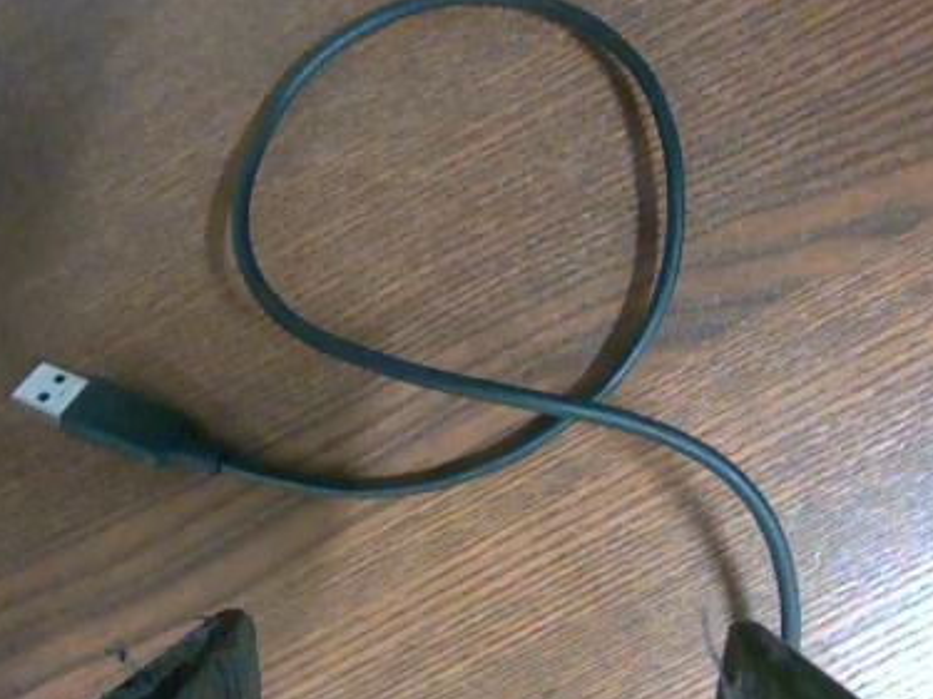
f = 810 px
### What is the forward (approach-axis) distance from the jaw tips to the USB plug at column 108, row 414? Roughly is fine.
approx. 10 cm

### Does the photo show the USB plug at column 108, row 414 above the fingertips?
yes

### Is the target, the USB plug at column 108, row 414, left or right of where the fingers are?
left

